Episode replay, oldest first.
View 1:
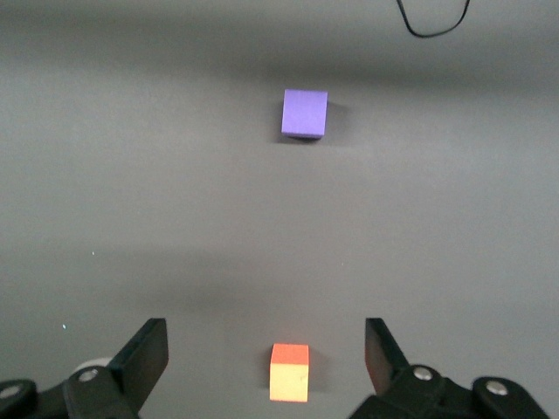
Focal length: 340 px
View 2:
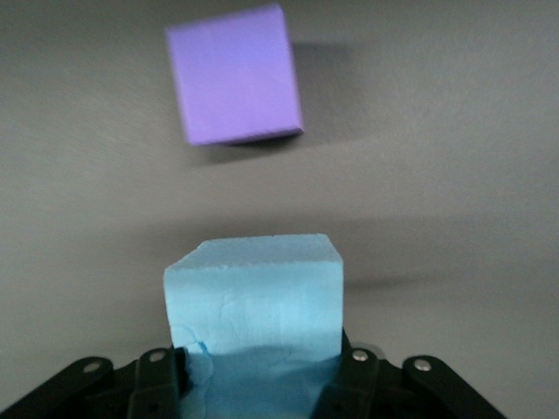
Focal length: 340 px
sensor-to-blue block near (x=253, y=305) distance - 111 mm
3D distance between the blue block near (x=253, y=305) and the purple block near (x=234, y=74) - 120 mm
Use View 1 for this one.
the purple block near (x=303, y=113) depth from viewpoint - 473 mm
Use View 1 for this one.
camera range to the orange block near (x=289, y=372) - 521 mm
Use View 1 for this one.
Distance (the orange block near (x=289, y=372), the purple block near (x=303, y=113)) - 390 mm
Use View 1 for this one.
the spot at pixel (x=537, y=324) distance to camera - 550 mm
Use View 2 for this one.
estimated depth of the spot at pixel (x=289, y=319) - 112 mm
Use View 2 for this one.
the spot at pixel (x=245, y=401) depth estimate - 116 mm
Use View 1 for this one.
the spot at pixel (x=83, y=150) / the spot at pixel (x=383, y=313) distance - 574 mm
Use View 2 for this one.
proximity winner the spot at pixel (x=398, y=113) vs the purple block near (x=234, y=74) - the purple block near (x=234, y=74)
